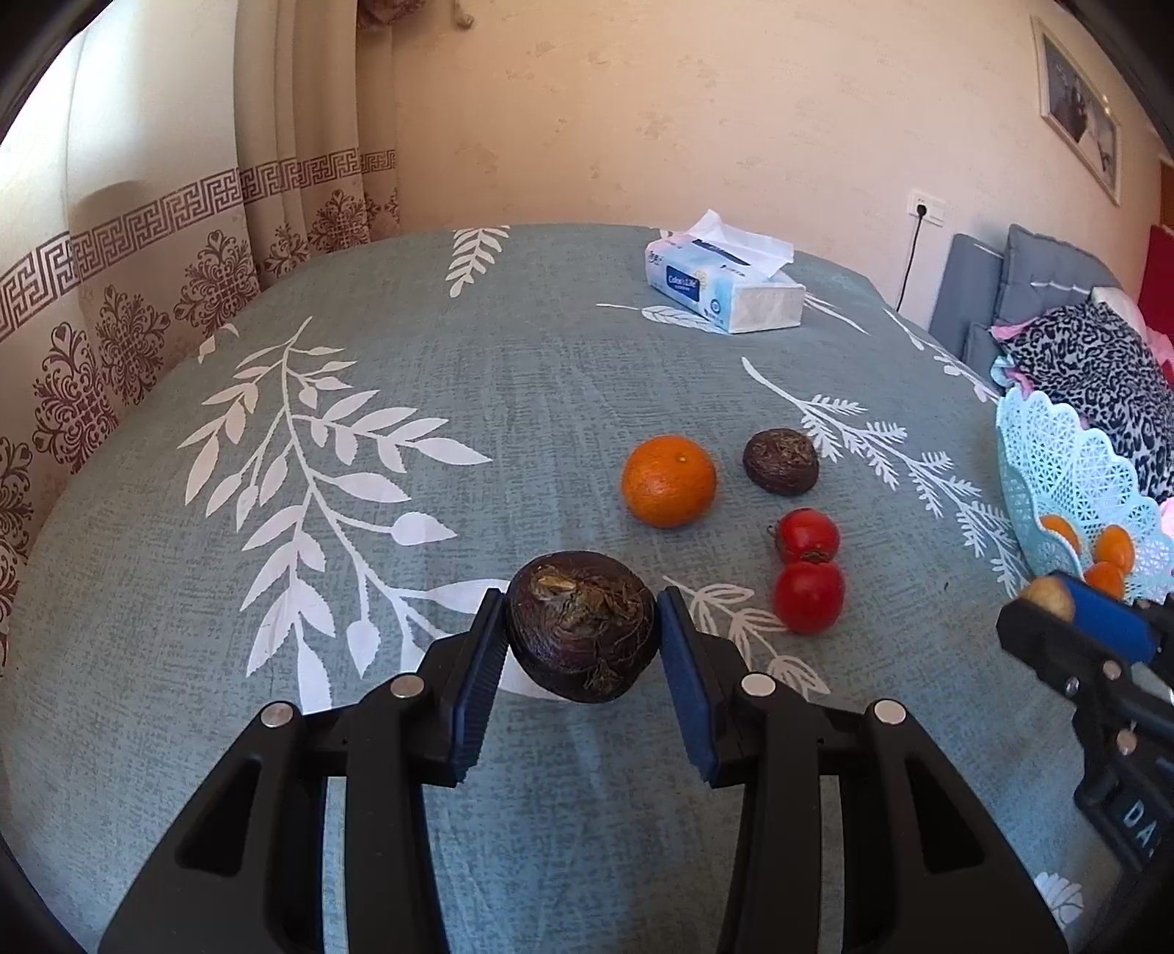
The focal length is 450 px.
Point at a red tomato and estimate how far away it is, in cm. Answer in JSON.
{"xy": [808, 591], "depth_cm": 14.6}
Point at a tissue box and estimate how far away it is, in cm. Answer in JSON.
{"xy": [703, 276], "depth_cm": 33.0}
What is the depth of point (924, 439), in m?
0.26
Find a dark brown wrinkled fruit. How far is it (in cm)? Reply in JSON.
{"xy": [580, 617], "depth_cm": 10.6}
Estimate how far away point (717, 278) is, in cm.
31.8
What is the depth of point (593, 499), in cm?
20.4
